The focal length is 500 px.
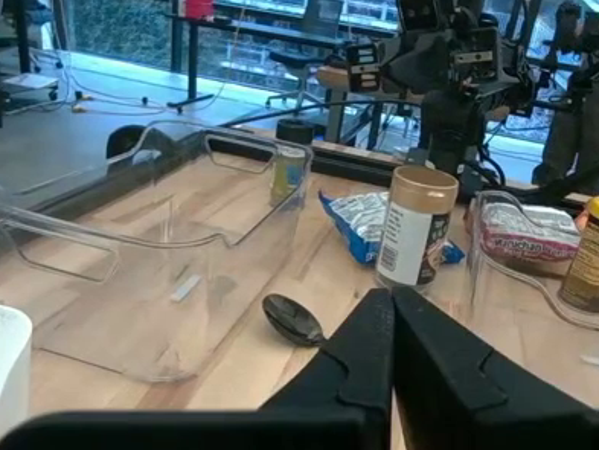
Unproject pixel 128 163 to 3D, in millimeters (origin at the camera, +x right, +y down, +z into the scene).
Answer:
(-212, -77, 644)

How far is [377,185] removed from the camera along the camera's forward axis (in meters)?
0.74

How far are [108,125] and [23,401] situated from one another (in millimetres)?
3971

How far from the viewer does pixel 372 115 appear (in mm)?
3047

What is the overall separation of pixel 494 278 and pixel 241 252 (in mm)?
297

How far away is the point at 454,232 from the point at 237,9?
14.936 feet

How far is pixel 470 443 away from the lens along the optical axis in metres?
0.06

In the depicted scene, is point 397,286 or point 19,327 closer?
point 19,327

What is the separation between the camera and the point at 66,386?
32.0cm

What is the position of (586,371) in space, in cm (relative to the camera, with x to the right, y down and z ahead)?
(23.3, 11.9, 37.7)

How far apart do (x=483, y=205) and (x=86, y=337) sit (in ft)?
1.46

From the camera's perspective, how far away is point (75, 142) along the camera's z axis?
3478 millimetres

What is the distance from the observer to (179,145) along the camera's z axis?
2.379 feet

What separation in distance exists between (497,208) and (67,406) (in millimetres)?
469

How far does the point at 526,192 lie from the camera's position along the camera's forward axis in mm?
697

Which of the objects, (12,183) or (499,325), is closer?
(499,325)

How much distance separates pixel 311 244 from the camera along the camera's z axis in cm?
53.7

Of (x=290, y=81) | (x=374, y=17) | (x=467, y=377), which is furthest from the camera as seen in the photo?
(x=290, y=81)

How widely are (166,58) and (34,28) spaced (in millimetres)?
1157

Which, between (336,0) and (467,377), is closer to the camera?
(467,377)

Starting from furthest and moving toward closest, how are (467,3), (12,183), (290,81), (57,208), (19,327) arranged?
(290,81), (12,183), (467,3), (57,208), (19,327)

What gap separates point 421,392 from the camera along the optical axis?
0.08 m

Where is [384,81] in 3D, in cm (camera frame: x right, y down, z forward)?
(10.1, -16.9, 57.3)
